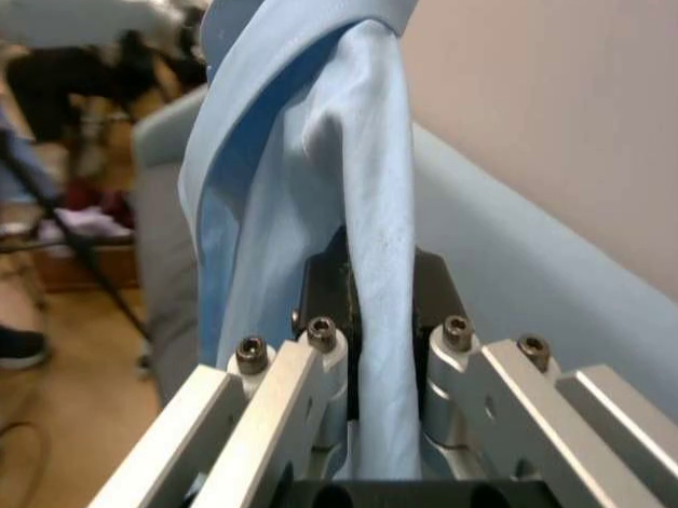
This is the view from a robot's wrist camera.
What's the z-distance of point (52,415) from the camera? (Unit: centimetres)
107.7 centimetres
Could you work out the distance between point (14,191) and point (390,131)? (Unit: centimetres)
194.6 centimetres
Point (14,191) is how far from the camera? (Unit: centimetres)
146.7 centimetres
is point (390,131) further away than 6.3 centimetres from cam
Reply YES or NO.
YES
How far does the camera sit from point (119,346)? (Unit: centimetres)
124.5 centimetres
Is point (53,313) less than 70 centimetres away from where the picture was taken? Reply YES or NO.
NO
